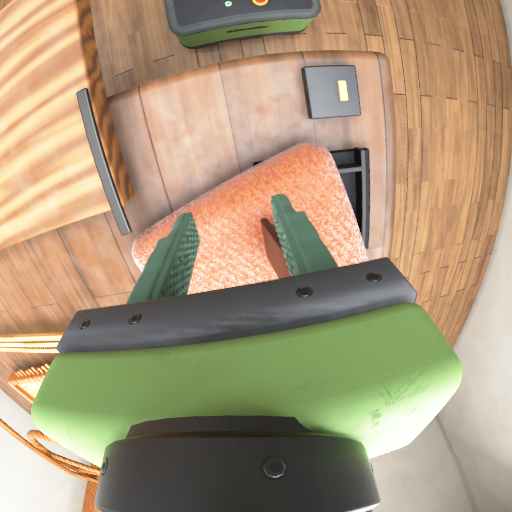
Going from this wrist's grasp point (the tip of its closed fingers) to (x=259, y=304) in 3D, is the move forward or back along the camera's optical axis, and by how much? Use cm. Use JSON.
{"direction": "back", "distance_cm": 11.4}

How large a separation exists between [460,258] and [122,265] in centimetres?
193.2

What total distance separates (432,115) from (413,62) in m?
0.282

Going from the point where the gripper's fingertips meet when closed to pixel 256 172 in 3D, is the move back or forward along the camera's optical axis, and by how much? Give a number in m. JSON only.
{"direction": "forward", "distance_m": 0.143}

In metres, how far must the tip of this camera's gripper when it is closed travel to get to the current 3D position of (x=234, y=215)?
0.157

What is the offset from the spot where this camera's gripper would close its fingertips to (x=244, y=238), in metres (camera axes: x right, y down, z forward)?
(0.000, 0.003, 0.172)

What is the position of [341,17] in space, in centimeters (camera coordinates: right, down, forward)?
(35.9, -100.2, 73.3)

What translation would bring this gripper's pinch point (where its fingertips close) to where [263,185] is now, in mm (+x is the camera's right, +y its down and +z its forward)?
(25, -63, 139)

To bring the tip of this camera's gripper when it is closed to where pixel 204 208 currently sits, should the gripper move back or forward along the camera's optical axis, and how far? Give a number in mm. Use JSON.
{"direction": "forward", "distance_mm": 156}

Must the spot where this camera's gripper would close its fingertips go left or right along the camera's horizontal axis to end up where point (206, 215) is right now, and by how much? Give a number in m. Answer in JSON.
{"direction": "left", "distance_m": 0.050}

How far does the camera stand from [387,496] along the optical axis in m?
1.636

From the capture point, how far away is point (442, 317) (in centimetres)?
172.8

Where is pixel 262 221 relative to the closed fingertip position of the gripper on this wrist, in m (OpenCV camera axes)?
(0.024, -0.017, 0.140)

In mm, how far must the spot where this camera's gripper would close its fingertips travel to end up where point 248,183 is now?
158

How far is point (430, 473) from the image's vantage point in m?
1.671

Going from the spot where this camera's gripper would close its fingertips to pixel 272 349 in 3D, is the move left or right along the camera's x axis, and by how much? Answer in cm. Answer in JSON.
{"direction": "right", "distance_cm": 1.9}

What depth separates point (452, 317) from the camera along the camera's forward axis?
175.1 cm

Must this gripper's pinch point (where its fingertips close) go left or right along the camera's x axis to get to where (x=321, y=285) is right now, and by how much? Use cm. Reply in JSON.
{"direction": "right", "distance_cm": 3.4}

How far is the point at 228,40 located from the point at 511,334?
249.3cm

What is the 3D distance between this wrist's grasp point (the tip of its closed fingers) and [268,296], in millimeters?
120
